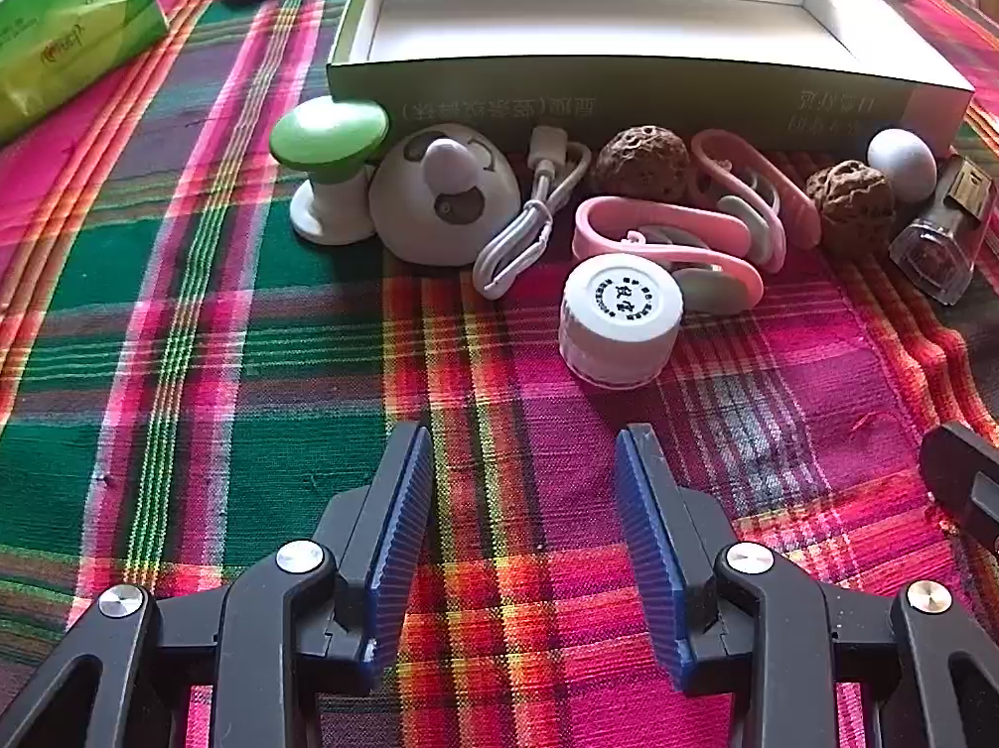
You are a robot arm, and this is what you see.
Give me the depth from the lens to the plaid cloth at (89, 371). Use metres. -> 0.136 m
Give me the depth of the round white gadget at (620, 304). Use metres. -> 0.127 m
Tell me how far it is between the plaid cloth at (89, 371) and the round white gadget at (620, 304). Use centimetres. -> 14.0 cm
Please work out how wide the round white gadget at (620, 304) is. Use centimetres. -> 2.5 cm
